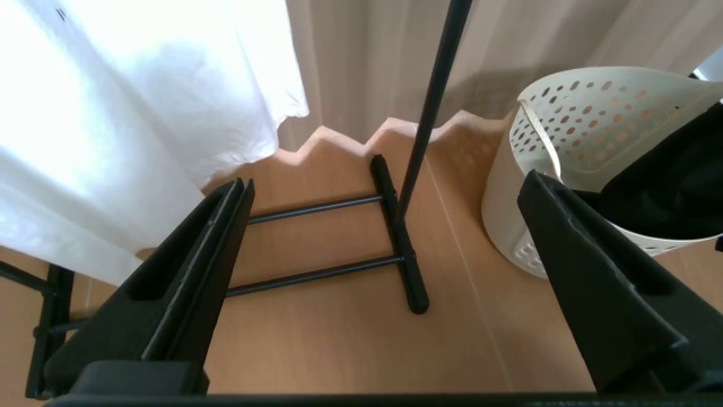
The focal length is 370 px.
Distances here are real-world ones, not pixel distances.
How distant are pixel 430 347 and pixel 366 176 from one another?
1.434 feet

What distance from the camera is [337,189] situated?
0.943 meters

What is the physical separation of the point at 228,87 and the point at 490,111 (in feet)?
2.539

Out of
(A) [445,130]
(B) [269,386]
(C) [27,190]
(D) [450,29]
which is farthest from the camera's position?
(A) [445,130]

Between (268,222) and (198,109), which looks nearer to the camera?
(198,109)

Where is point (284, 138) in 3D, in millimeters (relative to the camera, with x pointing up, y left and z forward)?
(157, 181, 917)

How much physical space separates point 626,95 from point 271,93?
2.363ft

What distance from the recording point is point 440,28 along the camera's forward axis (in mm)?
756

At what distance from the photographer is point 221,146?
55.1 cm

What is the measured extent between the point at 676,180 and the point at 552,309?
346 millimetres

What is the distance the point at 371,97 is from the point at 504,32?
318mm

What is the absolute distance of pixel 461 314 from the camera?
79.4cm

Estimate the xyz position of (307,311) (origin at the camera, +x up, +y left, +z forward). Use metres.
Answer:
(-0.232, 0.106, 0.789)

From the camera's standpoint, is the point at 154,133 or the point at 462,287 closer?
the point at 154,133

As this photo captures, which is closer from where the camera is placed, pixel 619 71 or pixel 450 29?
pixel 450 29

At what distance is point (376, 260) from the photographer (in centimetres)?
83.1

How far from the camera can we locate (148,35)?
0.373m

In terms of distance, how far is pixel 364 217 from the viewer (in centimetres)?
90.4

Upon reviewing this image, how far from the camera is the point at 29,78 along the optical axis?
0.884 ft

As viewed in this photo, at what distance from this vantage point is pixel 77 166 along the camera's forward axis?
13.59 inches

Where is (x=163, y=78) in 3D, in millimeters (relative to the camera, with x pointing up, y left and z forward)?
(139, 218, 415)

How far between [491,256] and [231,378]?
0.619 metres

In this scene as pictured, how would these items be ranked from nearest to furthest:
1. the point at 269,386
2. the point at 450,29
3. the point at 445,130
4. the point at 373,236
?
the point at 450,29, the point at 269,386, the point at 373,236, the point at 445,130
